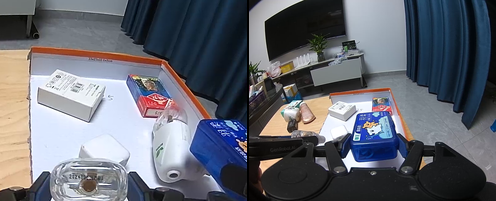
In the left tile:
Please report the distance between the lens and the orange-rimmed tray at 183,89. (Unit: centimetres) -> 37.5 centimetres.
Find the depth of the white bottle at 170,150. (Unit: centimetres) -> 25.3 centimetres.
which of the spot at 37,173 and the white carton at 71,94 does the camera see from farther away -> The white carton at 71,94.
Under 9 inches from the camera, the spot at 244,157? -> Yes.
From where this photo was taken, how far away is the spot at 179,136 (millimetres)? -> 264 millimetres.
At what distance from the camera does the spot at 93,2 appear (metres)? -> 1.753 metres.
